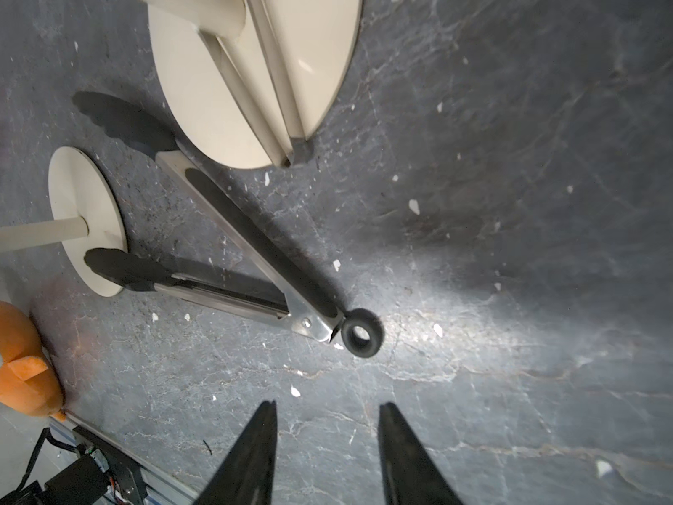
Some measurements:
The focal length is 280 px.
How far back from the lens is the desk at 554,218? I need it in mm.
107 mm
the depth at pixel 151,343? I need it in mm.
279 mm
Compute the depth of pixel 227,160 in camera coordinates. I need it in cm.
17.0 cm
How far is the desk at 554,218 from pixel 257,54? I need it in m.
0.151 m
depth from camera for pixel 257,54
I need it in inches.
5.6 in
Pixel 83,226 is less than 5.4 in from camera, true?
no
